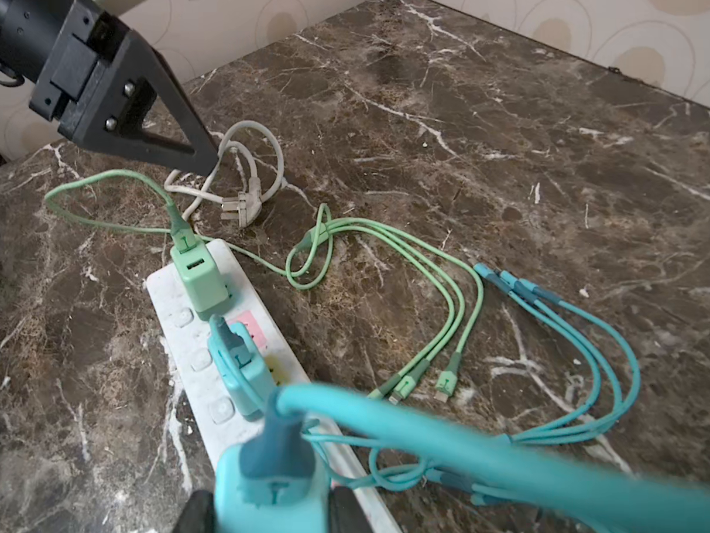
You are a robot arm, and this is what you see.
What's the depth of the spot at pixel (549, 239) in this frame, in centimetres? about 36.5 centimetres
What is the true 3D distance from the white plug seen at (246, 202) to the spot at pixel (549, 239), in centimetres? about 26.2 centimetres
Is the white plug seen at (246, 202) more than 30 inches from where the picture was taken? no
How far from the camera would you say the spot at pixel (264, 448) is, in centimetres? about 6.9 centimetres
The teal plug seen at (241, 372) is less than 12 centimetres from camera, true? no
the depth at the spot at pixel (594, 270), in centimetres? about 34.4 centimetres
